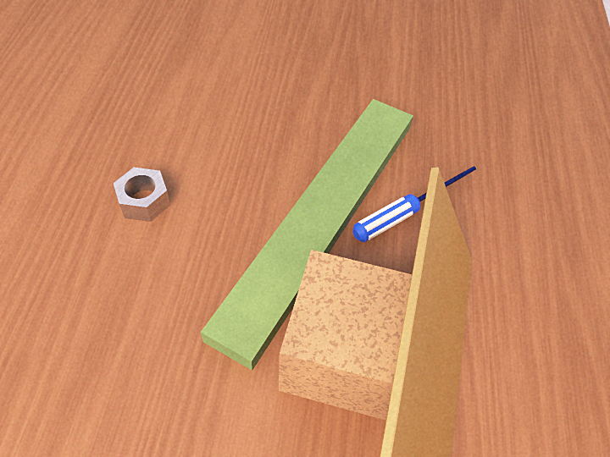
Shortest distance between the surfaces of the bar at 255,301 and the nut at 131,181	3 in
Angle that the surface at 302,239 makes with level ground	0°
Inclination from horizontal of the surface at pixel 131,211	90°
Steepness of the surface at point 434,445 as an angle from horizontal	62°
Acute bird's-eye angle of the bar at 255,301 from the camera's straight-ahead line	26°
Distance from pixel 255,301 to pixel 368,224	4 in
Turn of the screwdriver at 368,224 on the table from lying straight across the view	35°
